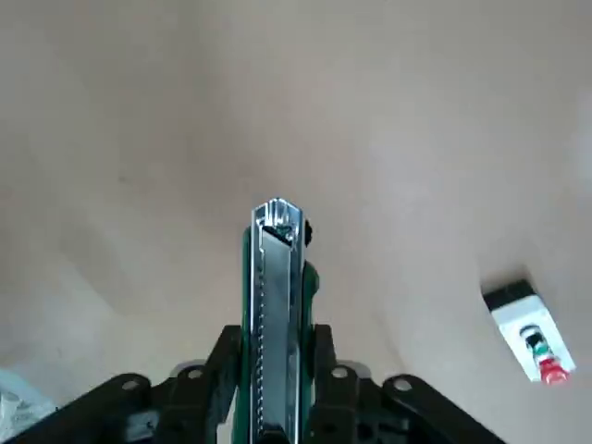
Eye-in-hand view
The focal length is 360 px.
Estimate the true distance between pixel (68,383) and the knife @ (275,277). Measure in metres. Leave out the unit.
0.85
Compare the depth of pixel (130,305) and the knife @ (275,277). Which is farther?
pixel (130,305)
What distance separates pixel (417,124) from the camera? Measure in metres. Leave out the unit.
0.44
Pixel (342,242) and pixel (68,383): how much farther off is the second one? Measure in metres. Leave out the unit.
0.24
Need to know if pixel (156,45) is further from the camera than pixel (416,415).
Yes.
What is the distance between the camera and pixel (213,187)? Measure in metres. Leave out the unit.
0.49
